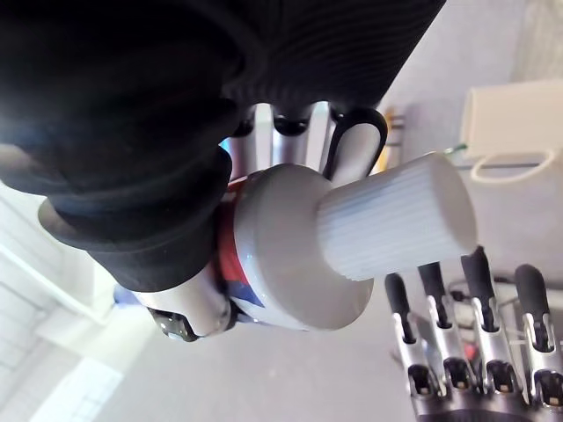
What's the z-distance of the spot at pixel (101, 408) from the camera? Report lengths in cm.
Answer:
Approximately 127.5 cm.
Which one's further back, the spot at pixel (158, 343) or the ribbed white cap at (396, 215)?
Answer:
The spot at pixel (158, 343) is farther.
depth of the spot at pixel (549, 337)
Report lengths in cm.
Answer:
That's 16.4 cm.
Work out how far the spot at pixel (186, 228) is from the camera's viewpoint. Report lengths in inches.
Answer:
2.5 in from the camera.
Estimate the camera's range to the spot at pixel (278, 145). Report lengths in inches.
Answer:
About 4.6 in from the camera.
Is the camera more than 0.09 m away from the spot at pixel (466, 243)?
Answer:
Nope.
